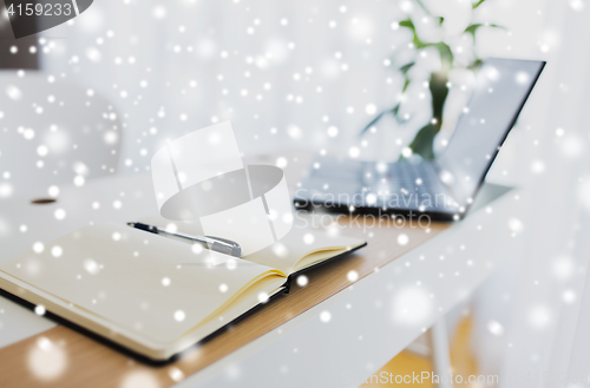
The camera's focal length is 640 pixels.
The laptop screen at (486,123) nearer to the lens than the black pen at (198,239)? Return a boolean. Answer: false
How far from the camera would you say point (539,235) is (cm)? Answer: Somewhere near 109.1 cm.
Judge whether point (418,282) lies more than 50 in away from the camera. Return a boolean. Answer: false
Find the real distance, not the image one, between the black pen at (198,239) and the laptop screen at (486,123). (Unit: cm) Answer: roughly 44.4 cm
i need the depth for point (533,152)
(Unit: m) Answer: About 1.128 m.
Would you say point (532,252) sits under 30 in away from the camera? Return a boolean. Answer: false
